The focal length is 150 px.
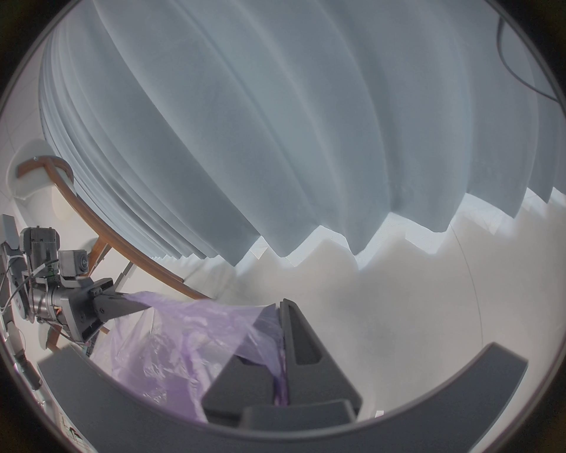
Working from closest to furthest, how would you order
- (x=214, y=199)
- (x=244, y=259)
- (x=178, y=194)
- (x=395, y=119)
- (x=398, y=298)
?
(x=395, y=119) < (x=398, y=298) < (x=178, y=194) < (x=214, y=199) < (x=244, y=259)

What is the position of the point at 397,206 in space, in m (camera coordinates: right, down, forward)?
(0.242, -0.045, 0.272)

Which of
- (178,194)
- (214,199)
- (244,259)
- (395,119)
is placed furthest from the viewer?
(244,259)

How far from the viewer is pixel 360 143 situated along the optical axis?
179 mm

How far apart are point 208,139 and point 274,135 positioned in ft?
0.390

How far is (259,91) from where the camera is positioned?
18.0 cm

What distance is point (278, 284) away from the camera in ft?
1.249

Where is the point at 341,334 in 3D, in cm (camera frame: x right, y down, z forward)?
(11.3, 20.2, 24.0)

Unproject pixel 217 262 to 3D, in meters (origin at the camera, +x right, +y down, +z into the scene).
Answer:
(-0.273, 0.150, 0.611)

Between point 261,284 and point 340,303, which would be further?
point 261,284

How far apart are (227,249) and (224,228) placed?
0.072 m

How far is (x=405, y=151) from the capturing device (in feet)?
0.582

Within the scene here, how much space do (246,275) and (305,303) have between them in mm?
229

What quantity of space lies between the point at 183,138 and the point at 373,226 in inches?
15.02

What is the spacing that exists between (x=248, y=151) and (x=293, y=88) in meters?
0.151

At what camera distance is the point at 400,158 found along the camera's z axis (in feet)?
0.634

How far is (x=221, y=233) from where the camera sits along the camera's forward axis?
434 mm

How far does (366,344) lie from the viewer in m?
0.207

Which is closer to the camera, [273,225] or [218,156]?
[218,156]

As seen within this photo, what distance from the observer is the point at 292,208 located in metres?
0.345

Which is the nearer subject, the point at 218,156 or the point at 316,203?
the point at 218,156

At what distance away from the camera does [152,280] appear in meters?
0.839

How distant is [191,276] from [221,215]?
17.46 inches
